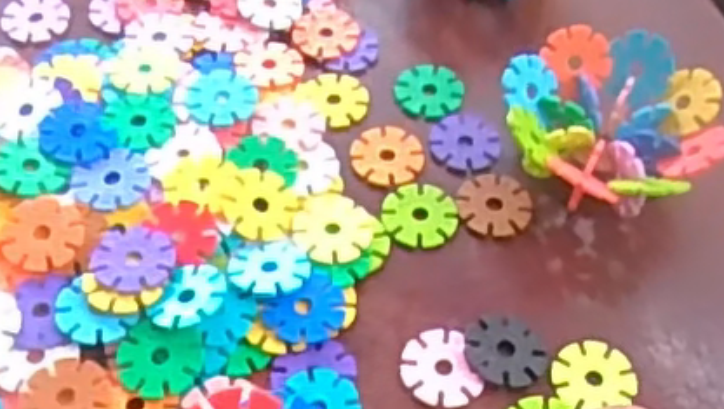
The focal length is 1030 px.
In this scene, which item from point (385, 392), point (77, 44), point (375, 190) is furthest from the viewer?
point (77, 44)

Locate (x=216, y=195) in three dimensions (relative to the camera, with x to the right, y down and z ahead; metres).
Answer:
(-0.059, -0.004, 0.420)

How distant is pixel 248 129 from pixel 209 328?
9.8 cm

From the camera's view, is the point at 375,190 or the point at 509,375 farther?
the point at 375,190

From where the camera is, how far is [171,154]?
0.433 meters

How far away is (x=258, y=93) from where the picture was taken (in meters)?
0.457

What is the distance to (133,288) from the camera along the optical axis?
15.33 inches

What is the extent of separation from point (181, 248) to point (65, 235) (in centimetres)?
4.7

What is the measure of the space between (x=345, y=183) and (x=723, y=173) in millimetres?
164

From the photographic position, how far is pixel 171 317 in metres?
0.380

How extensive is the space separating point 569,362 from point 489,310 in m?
0.036

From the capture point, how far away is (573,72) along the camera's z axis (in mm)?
444

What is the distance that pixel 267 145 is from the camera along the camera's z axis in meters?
0.440

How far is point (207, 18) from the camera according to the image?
49.0cm

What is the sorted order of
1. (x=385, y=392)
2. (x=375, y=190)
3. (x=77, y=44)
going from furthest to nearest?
(x=77, y=44) > (x=375, y=190) > (x=385, y=392)

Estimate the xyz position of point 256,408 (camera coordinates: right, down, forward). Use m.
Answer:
(-0.028, 0.054, 0.275)

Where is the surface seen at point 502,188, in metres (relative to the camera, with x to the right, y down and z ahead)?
(0.060, -0.007, 0.439)

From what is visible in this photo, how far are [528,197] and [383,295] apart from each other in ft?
0.258

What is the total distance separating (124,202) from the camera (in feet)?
1.364

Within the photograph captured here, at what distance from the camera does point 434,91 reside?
0.473 metres

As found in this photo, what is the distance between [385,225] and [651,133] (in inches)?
4.63

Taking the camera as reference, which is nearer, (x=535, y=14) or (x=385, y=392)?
(x=385, y=392)

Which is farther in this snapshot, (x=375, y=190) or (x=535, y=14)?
(x=535, y=14)
